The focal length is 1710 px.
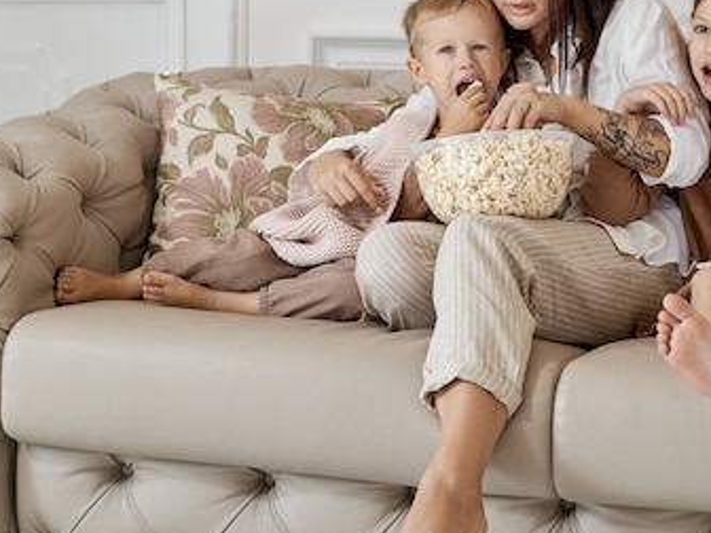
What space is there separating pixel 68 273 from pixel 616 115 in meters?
0.78

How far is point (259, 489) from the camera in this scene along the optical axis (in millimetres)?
2169

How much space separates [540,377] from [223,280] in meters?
0.61

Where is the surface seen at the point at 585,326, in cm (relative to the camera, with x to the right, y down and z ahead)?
(29, 8, 216)

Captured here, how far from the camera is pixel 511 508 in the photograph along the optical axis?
2.04m

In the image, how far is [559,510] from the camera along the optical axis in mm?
2036

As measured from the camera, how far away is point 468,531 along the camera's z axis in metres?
1.86

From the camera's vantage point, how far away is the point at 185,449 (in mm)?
2119

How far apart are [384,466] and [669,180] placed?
60cm

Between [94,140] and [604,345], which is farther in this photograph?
[94,140]

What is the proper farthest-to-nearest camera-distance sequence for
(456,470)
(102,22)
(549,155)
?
(102,22) → (549,155) → (456,470)

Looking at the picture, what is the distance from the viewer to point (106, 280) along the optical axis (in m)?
2.42

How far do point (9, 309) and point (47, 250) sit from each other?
0.44 feet

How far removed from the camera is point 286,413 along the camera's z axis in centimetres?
206

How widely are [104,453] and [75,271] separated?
11.4 inches

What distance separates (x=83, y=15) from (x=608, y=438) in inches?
95.6

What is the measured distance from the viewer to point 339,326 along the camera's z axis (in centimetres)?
219

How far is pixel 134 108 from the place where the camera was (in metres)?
2.81

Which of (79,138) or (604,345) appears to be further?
(79,138)

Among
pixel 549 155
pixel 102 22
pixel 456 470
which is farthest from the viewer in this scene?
pixel 102 22

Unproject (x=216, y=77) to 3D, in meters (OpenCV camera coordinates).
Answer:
(-0.24, -0.32, 2.94)

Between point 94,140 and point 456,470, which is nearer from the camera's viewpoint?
point 456,470

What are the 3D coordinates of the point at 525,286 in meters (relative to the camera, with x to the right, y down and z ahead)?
(0.21, 0.02, 2.09)
